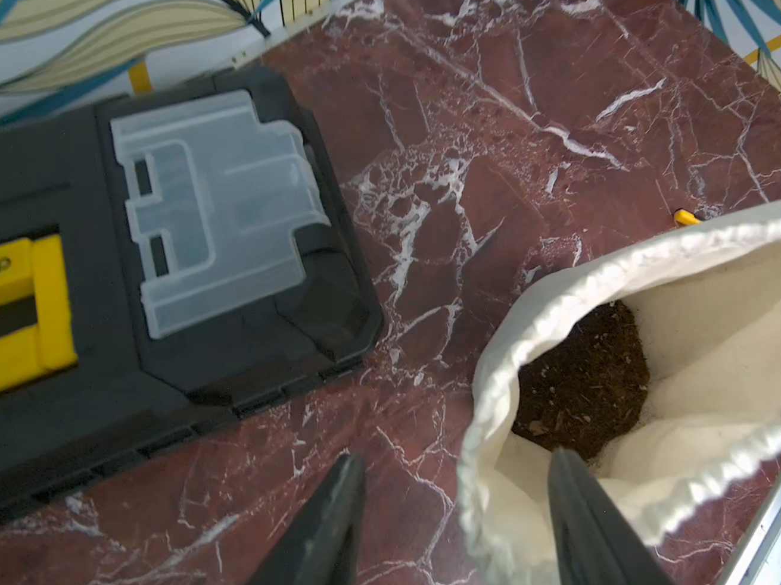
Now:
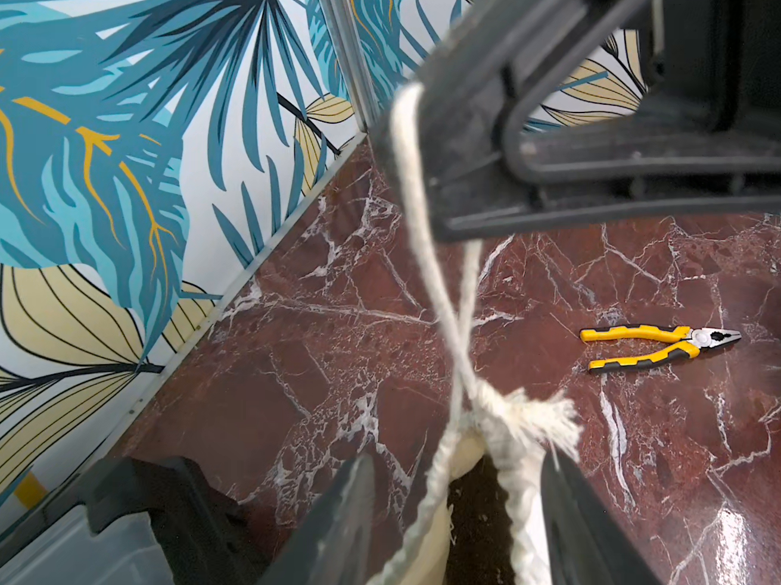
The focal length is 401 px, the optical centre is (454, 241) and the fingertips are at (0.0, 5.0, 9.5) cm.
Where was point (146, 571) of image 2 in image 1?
[300, 175]
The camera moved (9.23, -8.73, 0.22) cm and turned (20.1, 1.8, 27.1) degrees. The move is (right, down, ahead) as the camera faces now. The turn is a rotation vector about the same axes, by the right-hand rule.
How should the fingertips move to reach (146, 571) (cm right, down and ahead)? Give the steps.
Same point in image 1: (300, 175)
Lens distortion: small, but non-square pixels can throw off triangulation
Depth by eye ≈ 23.6 cm
Right of the camera ≈ -18.2 cm
Down from the camera ≈ 18.3 cm
From the fingertips = (right, down, depth) - fingertips = (-18.2, 18.3, 23.6) - (0.0, 5.0, 9.5) = (-18.2, 13.3, 14.1) cm
Would closing now pinch that exact spot? no
